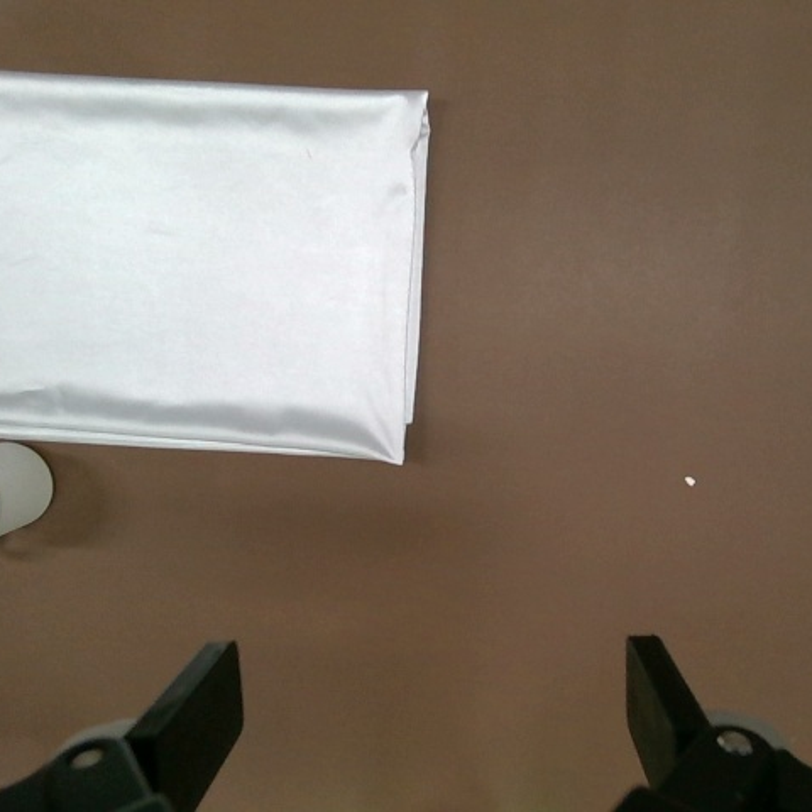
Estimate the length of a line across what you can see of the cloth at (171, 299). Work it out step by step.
Real size ≈ 34.7 cm
Edge pixels: (165, 446), (182, 83)
Apparent size = sqrt((182 - 165)^2 + (446 - 83)^2) = 363 px
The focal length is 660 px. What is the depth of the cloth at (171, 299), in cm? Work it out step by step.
Distance = focal length * real size / apparent size = 660 * 34.7 / 363 = 63.1 cm
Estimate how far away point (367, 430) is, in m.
0.63
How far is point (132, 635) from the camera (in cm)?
67.9
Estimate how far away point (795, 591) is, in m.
0.66
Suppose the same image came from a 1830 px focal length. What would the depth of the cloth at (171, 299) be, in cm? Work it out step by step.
Distance = focal length * real size / apparent size = 1830 * 34.7 / 363 = 174.9 cm
